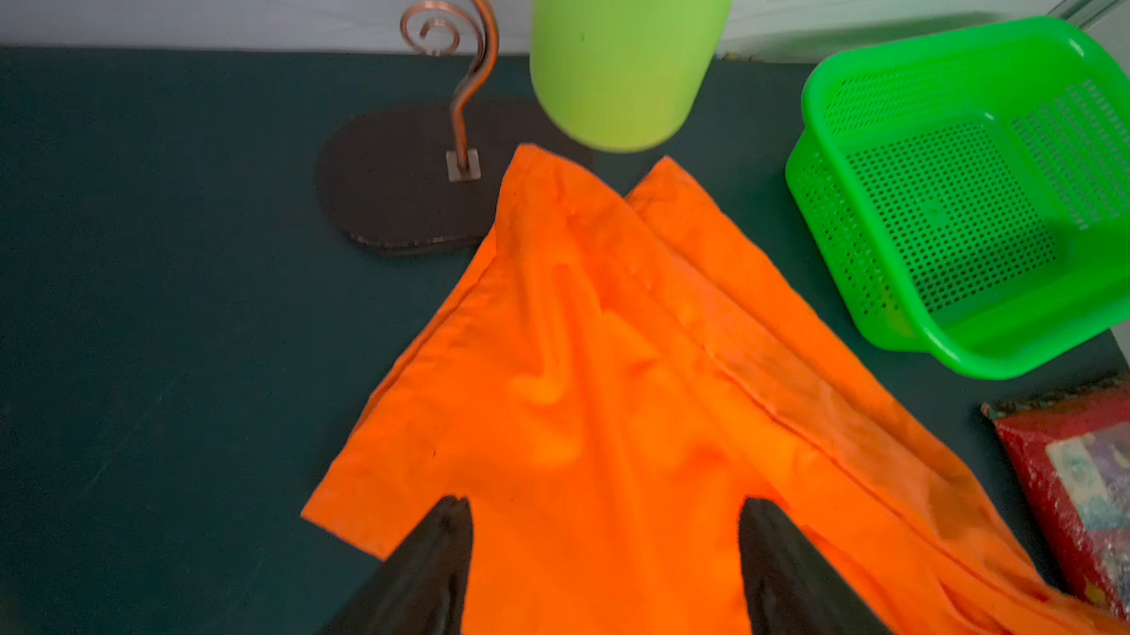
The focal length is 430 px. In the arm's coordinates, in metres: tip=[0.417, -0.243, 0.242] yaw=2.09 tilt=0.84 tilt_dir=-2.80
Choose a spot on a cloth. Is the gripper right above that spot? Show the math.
Cloth: pixel (623, 383)
Where the gripper would land: (549, 476)
Gap right in the image ≈ 0.053 m
Gap up in the image ≈ 0.061 m
Image right, in the arm's axes = (cos(yaw), sin(yaw)) = (cos(2.09), sin(2.09)) = (-0.496, 0.868)
Image up, in the arm's axes = (-sin(yaw), cos(yaw)) = (-0.868, -0.496)
Move = gap right × image right + gap up × image up = 0.053 × (-0.496, 0.868) + 0.061 × (-0.868, -0.496) = (-0.079, 0.016) m
Target = tip + move = (0.417, -0.243) + (-0.079, 0.016) = (0.338, -0.227) m
Length of the move = √((-0.079)² + 0.016²) = 0.081 m
Lined up (within 0.02 m)? 0.081 ≥ 0.02, so no
